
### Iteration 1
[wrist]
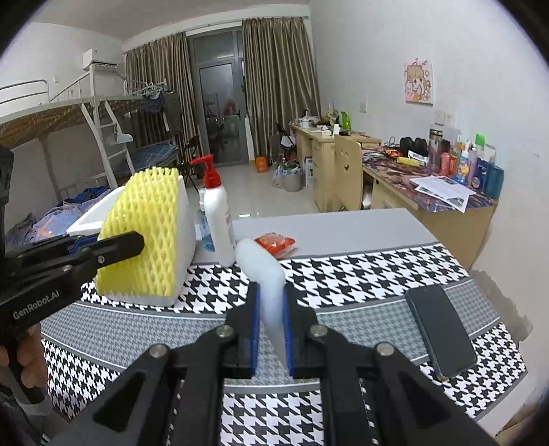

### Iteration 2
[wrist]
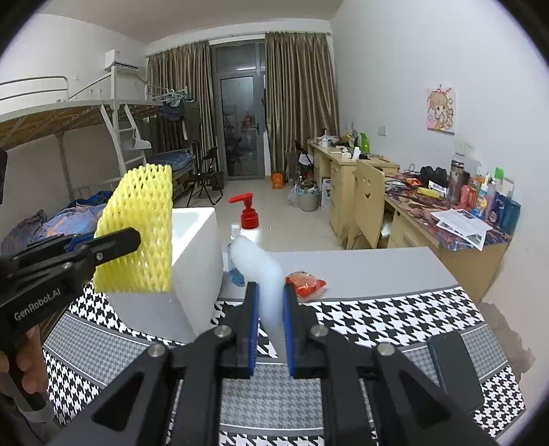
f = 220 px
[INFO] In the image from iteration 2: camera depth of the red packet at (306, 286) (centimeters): 38.5
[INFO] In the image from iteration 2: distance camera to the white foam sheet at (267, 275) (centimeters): 11.8
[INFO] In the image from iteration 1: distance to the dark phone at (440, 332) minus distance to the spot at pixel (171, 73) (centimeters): -258.4
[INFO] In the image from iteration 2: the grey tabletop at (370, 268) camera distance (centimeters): 45.8
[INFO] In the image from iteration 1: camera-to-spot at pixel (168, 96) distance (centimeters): 270.3
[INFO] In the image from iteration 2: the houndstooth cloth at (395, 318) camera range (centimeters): 32.2
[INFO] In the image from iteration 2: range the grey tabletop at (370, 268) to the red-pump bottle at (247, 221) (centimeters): 30.8
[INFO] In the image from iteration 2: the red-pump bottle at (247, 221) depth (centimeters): 33.0
